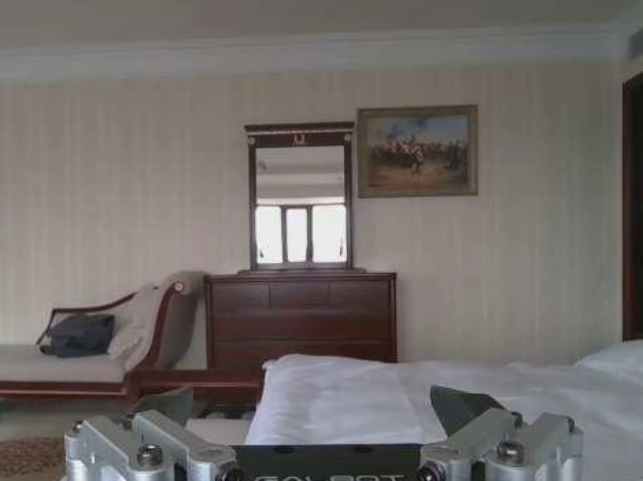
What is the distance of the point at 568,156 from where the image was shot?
3751 mm

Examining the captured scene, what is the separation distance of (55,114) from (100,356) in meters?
1.812

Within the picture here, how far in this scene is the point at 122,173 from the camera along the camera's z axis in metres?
3.726

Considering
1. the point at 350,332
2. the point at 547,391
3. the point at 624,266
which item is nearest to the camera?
the point at 547,391

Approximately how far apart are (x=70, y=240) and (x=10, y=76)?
1.254 metres

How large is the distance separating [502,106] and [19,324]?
12.046 ft

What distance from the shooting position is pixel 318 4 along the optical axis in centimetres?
331.0

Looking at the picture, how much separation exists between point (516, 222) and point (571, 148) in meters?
0.608

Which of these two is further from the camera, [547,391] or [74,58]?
[74,58]

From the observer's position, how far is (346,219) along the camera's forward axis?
367.9cm

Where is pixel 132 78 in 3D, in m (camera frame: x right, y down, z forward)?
(-1.324, -1.130, 3.757)

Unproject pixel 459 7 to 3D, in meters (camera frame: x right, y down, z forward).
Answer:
(0.835, -1.412, 3.429)

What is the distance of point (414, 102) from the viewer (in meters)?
3.766

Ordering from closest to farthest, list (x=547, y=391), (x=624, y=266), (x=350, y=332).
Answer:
1. (x=547, y=391)
2. (x=350, y=332)
3. (x=624, y=266)

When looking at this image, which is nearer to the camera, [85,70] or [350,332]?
[350,332]

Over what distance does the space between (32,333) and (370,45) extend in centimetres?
310.1

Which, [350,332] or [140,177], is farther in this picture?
[140,177]

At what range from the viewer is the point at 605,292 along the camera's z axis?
3.708 metres

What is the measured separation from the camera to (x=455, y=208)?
373.6 centimetres

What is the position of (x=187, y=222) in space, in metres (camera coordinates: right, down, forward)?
(-0.934, -0.122, 3.714)

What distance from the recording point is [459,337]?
369.7cm

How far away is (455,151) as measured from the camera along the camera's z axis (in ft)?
12.282

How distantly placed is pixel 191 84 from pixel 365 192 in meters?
1.419
